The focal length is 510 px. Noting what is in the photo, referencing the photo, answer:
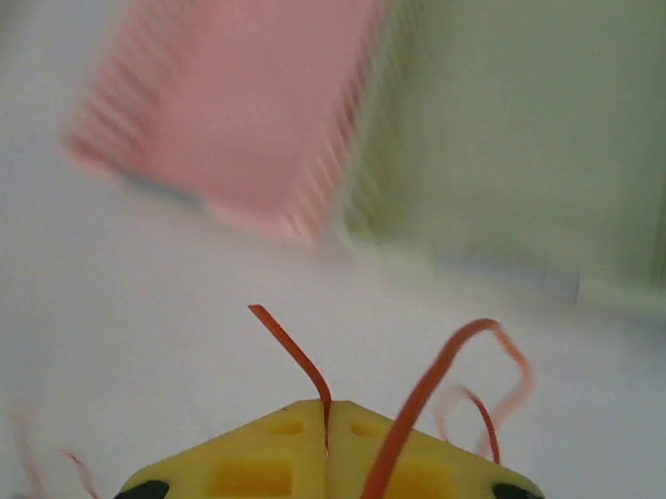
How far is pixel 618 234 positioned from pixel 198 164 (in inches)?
13.38

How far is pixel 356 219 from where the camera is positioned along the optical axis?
34.4 centimetres

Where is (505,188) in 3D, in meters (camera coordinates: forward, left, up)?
(0.379, -0.128, 0.045)

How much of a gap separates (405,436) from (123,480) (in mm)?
404

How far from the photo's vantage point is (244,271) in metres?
0.420

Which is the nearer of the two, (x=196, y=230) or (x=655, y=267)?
(x=655, y=267)

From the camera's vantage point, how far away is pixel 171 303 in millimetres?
429

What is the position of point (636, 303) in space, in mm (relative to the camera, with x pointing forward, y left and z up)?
(271, -161, -29)

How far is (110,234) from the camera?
46.2 centimetres

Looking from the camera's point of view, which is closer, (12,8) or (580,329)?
(580,329)

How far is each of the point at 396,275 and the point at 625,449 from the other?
18.6 cm

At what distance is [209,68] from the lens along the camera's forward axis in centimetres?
47.3

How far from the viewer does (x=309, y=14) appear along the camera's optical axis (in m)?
0.459

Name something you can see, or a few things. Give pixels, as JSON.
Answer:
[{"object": "orange cable", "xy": [296, 351]}]

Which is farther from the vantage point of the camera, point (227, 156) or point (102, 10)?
point (102, 10)

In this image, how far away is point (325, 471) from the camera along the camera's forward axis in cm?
6.7

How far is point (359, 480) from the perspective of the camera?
6.5cm

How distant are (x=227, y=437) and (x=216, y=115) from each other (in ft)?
1.384
